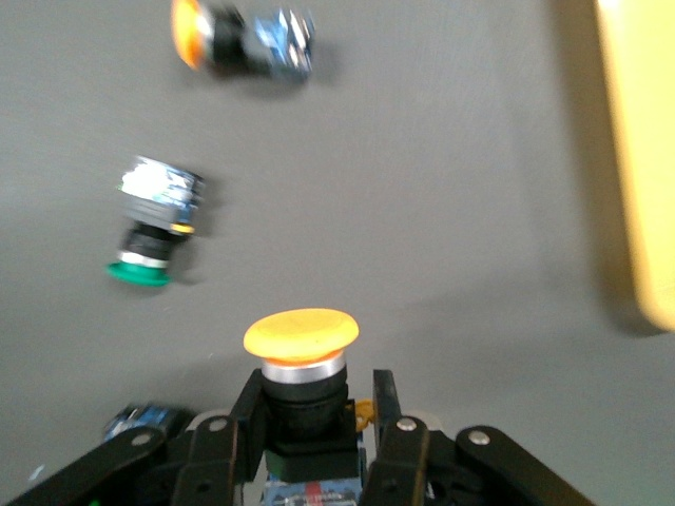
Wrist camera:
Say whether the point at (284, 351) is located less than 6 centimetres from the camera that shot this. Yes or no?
No
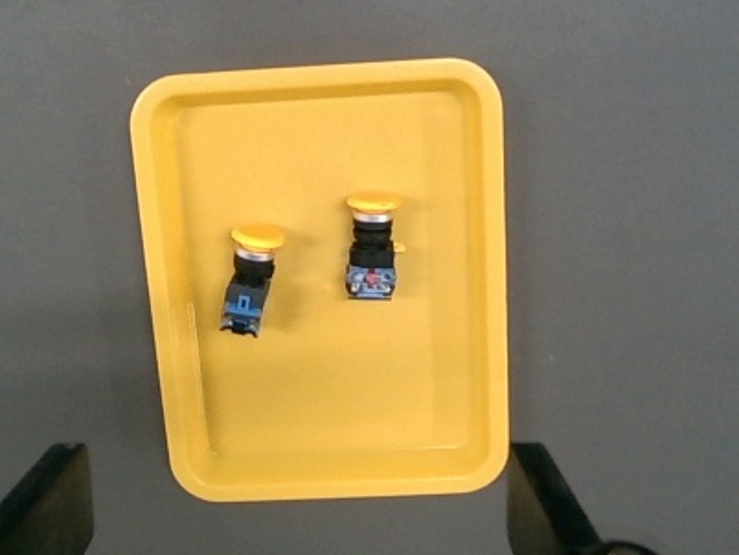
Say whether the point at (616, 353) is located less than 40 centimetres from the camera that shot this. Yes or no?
No
